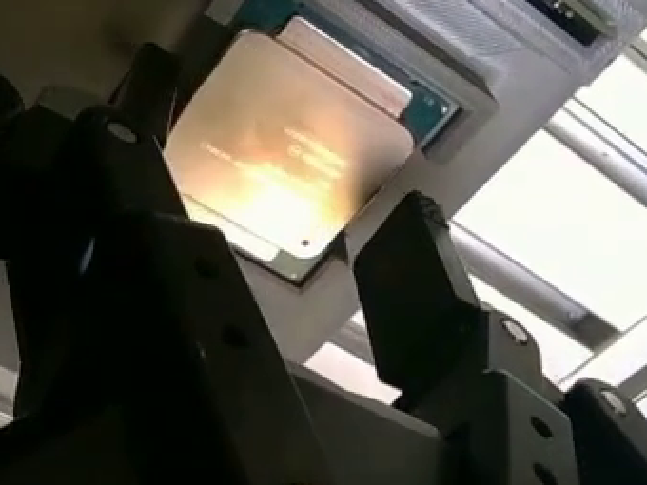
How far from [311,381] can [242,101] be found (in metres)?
0.067

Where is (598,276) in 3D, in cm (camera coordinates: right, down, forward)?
(7.0, 0.8, 20.1)

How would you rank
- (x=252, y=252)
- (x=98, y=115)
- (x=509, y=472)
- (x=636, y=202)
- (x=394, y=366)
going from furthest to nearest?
(x=636, y=202) > (x=252, y=252) > (x=394, y=366) > (x=98, y=115) > (x=509, y=472)

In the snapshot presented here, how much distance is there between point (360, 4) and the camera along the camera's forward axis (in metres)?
0.137

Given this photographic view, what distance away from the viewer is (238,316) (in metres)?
0.083

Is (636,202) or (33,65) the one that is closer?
(33,65)

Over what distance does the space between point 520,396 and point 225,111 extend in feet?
0.244

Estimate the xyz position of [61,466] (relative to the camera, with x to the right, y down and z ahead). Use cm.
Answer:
(-2.3, 2.0, 6.7)

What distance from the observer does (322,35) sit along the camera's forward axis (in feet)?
0.448

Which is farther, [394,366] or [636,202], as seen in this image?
[636,202]

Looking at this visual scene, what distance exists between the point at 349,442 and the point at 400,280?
5.8 centimetres

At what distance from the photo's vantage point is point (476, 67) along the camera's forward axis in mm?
154

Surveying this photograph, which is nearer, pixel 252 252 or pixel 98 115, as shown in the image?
pixel 98 115

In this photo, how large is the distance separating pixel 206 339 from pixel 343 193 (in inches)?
3.18

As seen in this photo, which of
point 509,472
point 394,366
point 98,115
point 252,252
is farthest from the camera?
point 252,252

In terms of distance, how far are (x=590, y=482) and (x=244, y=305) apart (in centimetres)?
5.6

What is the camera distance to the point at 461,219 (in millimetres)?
187

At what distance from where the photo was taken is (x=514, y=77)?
0.156 metres

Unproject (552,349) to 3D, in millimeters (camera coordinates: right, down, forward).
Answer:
(62, 29, 215)

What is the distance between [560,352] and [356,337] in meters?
0.057

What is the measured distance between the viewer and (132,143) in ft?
0.353

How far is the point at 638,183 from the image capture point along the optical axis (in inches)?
7.30

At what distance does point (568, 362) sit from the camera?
0.218m
